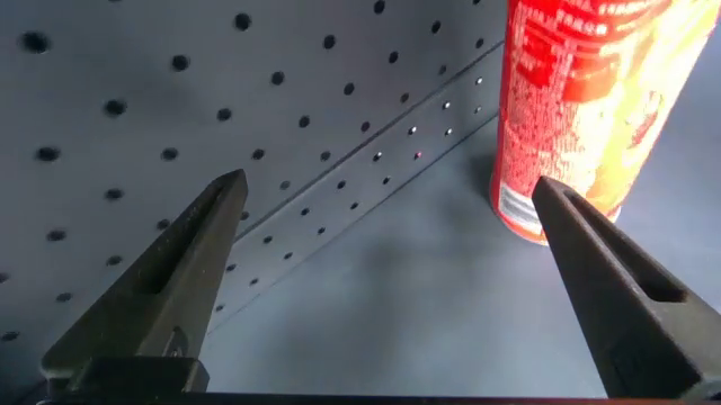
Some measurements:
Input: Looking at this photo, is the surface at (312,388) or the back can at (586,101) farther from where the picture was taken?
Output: The surface at (312,388) is further.
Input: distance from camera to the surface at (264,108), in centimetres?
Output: I'd say 14 centimetres.
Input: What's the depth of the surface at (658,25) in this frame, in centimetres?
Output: Maybe 11 centimetres.
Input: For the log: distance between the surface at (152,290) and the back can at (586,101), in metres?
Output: About 0.15 metres, straight-line.
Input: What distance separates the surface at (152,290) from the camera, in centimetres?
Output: It's roughly 8 centimetres from the lens.
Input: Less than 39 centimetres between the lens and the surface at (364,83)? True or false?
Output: true
